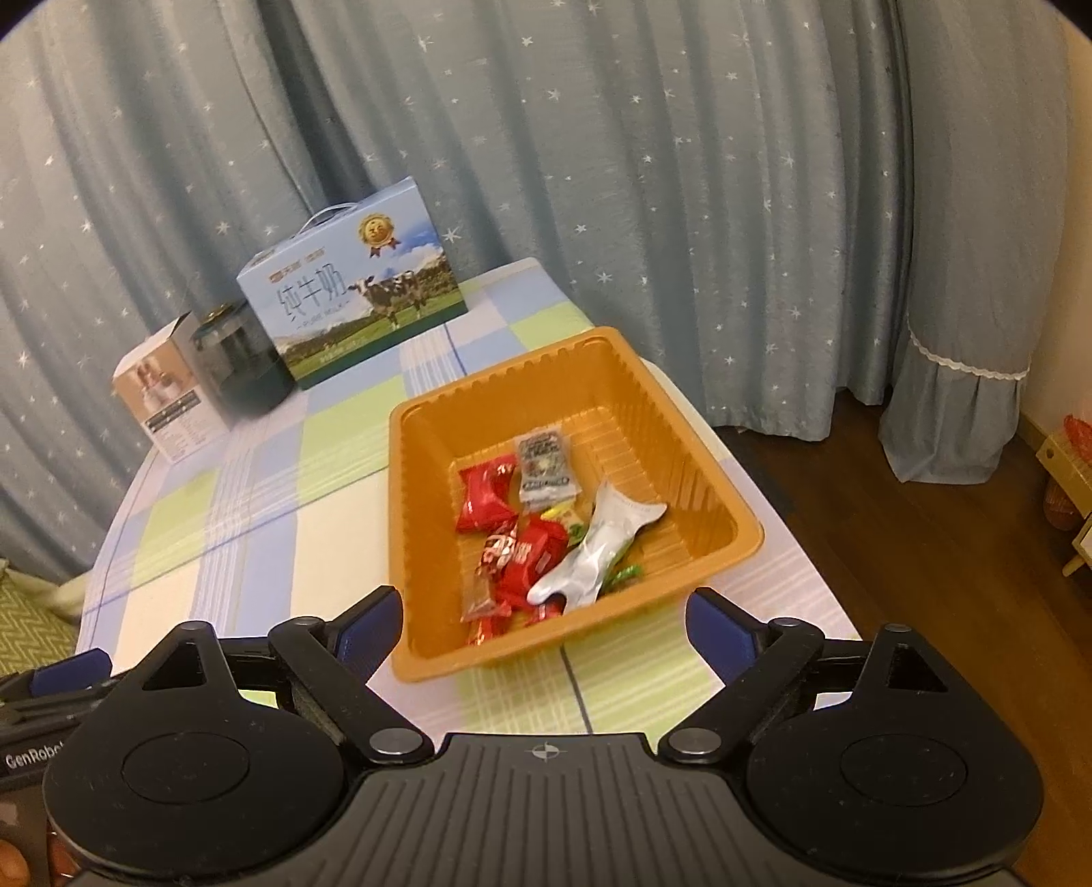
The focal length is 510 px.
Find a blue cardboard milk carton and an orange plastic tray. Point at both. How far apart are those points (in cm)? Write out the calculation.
Blue cardboard milk carton: at (366, 278), depth ≈ 62.5 cm
Orange plastic tray: at (589, 383), depth ≈ 45.9 cm
Difference across the image ≈ 33.4 cm
Depth difference = 62.5 − 45.9 = 16.6 cm
Total distance = √(difference across the image² + depth difference²) = √(33.4² + 16.6²) = 37.3 cm
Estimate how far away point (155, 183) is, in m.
0.583
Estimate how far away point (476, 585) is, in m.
0.350
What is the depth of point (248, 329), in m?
0.621
